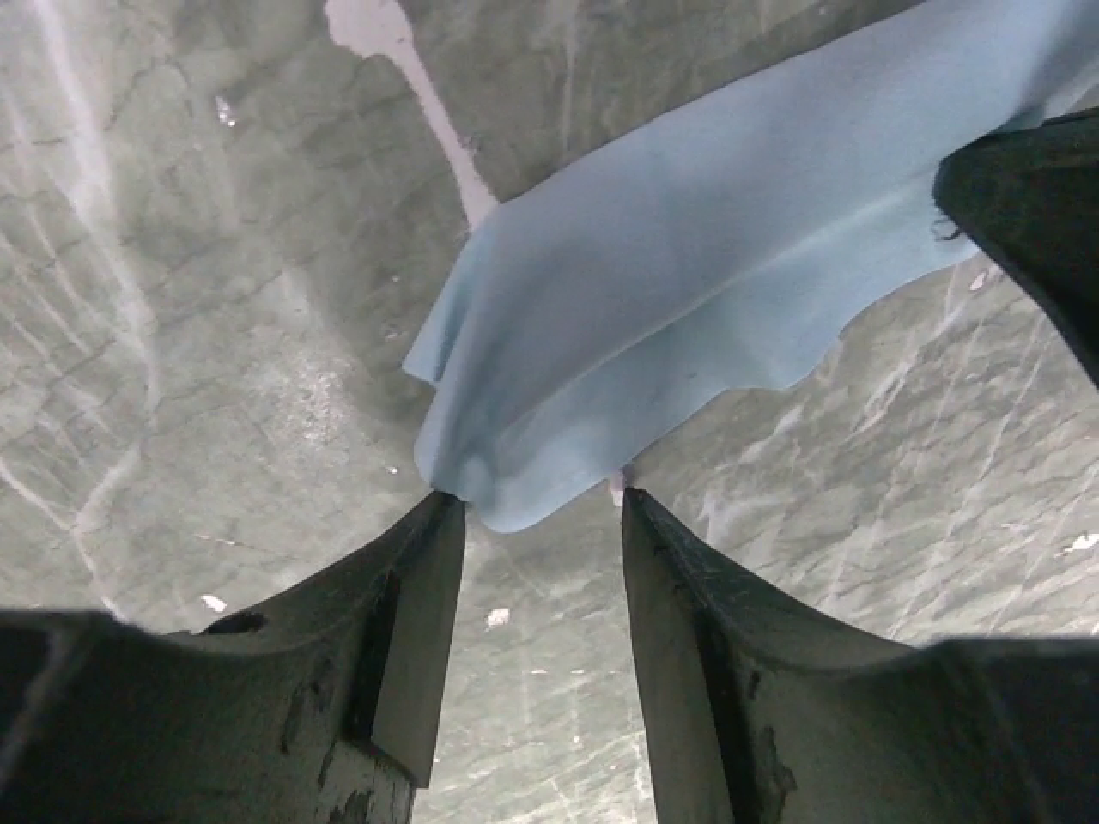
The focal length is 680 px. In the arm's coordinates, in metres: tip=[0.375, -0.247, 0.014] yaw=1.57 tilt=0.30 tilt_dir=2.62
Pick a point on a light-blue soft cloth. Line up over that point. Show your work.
Light-blue soft cloth: at (692, 265)
Where the gripper would land: (552, 499)
Error right in the image ≈ 0.024 m
Error up in the image ≈ 0.055 m
Image right, in the arm's axes = (cos(yaw), sin(yaw)) = (cos(1.57), sin(1.57)) = (0.001, 1.000)
Image up, in the arm's axes = (-sin(yaw), cos(yaw)) = (-1.000, 0.001)
Move = error right × image right + error up × image up = 0.024 × (0.001, 1.000) + 0.055 × (-1.000, 0.001) = (-0.055, 0.024) m
New position = tip + move = (0.375, -0.247) + (-0.055, 0.024) = (0.320, -0.223) m
Distance to move = √((-0.055)² + 0.024²) = 0.060 m
Lined up before moving (within 0.02 m)? 0.060 ≥ 0.02, so no
